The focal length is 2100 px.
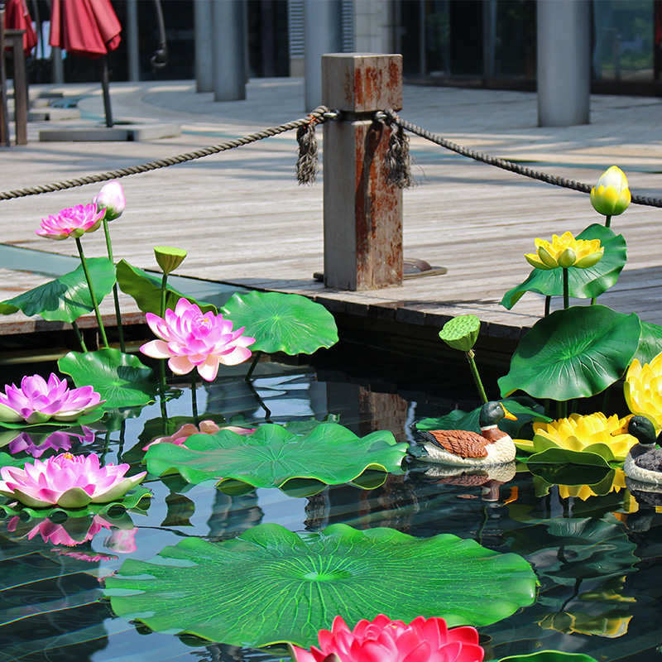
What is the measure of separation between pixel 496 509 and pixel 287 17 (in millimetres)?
51162

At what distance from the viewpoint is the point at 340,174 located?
8062mm

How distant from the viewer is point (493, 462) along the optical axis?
546cm

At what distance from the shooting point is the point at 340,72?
25.9ft

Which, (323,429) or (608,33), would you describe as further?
(608,33)

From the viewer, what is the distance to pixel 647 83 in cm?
3108

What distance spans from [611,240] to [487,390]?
1.20 meters

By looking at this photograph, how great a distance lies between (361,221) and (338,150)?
0.29 meters

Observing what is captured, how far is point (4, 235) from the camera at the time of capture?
1130cm

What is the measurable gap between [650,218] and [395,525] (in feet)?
23.6

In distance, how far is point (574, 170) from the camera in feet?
52.1

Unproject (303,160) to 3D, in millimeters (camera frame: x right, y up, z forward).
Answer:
(-104, 643, 7887)

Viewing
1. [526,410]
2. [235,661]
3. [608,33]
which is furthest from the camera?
[608,33]

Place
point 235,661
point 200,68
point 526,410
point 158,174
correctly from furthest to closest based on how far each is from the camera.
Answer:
point 200,68
point 158,174
point 526,410
point 235,661

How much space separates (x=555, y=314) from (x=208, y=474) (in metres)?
1.10

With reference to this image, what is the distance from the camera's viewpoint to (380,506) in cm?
489

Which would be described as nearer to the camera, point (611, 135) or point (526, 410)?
point (526, 410)

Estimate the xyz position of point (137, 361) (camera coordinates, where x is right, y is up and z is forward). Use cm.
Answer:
(-63, -10, 679)

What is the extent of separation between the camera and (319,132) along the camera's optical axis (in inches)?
915

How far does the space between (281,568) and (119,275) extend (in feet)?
10.3

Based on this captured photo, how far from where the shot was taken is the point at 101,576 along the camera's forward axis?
412cm

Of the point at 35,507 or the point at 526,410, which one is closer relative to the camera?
the point at 35,507

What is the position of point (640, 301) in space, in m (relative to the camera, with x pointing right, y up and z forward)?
(1.08, 0.10, 7.32)
